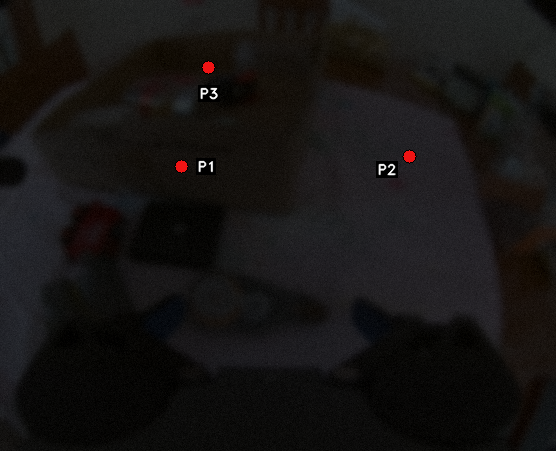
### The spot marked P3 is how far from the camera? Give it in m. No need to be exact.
0.31 m

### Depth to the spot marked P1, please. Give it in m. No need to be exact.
0.16 m

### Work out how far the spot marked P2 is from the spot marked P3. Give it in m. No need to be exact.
0.30 m

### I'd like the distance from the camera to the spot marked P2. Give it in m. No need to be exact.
0.24 m

